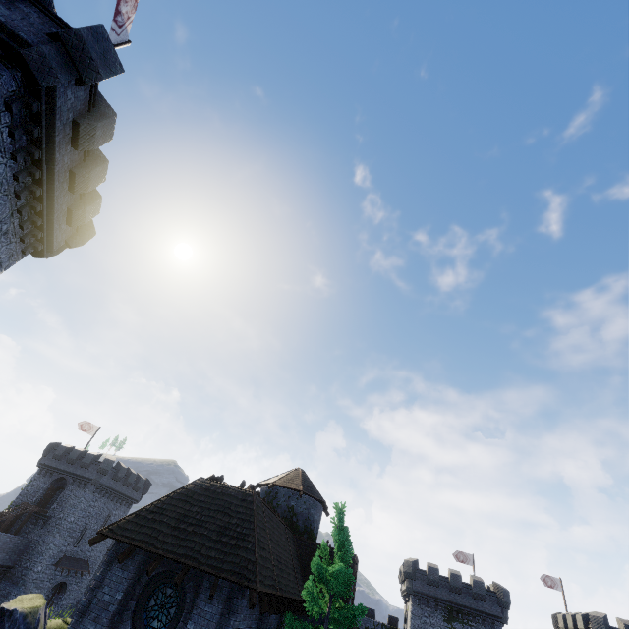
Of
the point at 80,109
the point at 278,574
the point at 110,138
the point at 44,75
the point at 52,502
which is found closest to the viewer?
the point at 44,75

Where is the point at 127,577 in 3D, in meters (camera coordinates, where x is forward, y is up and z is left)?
(11.88, -9.93, 7.07)

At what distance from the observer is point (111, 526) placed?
13.1 metres

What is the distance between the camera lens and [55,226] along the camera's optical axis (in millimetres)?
15391

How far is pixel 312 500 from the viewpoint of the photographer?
2472 centimetres

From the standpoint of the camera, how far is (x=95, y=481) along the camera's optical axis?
4138 centimetres

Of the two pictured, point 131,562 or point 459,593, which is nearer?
point 131,562

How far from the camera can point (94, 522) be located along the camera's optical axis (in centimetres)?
4212

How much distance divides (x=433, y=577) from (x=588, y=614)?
688 inches

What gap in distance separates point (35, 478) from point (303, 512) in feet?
140

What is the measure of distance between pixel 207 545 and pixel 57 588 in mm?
46305

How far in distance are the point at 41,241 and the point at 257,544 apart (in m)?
17.4

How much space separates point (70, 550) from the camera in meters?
39.2

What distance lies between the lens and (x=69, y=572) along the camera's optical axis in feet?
126

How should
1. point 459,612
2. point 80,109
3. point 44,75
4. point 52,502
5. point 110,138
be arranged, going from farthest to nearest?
point 52,502 > point 459,612 > point 110,138 > point 80,109 > point 44,75

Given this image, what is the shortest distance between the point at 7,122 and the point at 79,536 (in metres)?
49.9

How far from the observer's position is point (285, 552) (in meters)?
17.7

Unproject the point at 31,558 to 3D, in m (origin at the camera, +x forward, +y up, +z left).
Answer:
(36.41, -28.27, 32.71)

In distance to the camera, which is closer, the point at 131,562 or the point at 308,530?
the point at 131,562

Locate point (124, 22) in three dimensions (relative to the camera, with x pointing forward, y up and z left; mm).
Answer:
(13359, 12420, 8078)

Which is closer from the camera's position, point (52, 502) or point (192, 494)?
point (192, 494)

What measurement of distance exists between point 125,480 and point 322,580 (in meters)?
44.3

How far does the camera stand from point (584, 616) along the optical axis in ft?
119
